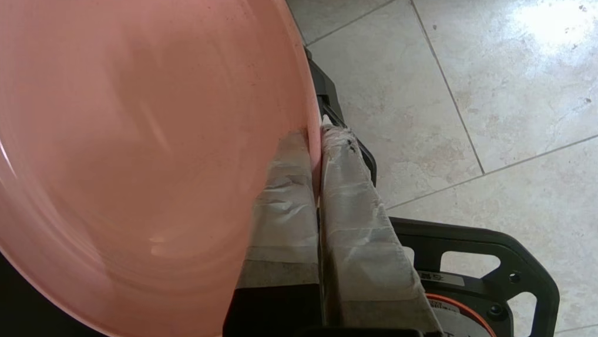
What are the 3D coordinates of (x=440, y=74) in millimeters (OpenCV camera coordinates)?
(230, -153, 617)

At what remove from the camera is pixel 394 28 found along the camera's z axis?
612 mm

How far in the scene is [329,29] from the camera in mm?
632

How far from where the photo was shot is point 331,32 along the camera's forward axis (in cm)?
63.3

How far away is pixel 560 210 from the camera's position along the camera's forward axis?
64.3 centimetres

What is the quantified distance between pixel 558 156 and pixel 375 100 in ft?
1.002

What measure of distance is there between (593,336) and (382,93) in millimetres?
577

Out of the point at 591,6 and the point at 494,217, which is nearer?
the point at 591,6

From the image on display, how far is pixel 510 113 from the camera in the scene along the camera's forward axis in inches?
24.15

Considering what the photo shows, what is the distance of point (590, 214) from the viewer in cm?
63.4

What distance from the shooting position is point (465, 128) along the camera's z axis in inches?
24.99

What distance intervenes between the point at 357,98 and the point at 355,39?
0.322ft

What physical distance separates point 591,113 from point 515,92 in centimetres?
11.5

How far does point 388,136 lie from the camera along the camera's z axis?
2.175 feet

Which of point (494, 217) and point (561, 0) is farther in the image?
point (494, 217)

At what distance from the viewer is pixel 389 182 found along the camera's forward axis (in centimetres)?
68.7

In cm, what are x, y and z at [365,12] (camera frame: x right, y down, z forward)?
(10.9, -25.5, 61.3)

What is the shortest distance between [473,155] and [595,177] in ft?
0.607

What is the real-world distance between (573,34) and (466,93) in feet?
0.536

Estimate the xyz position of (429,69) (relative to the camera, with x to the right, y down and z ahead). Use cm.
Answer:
(21.4, -16.2, 61.9)
